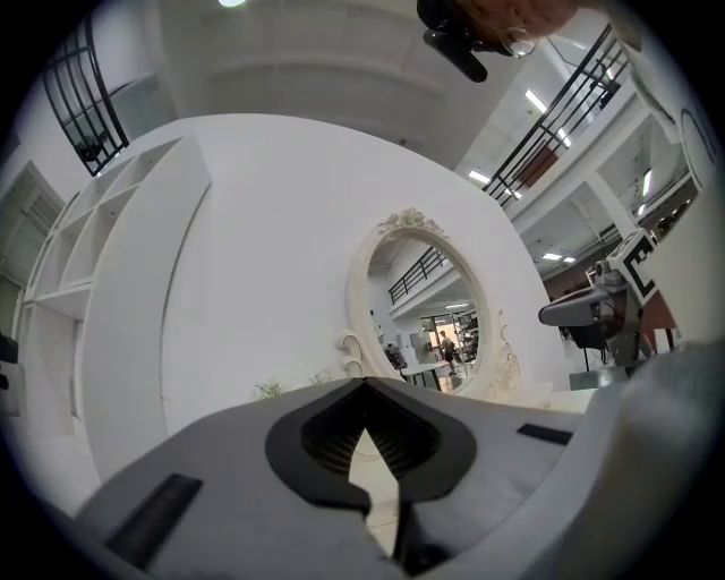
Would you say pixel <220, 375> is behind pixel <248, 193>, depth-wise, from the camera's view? No.
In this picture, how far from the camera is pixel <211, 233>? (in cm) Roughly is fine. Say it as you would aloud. Forty-six centimetres.
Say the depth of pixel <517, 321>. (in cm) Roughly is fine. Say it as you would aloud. Fifty-eight centimetres.
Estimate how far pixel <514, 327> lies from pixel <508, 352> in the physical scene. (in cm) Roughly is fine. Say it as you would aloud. Thirteen centimetres.
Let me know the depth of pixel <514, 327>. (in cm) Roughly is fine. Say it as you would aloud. Fifty-six centimetres.
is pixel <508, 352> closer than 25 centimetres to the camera No.
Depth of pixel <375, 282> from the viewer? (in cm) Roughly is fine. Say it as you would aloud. Fifty-three centimetres.
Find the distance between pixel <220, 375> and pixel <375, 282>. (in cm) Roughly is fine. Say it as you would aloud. Fifty centimetres.
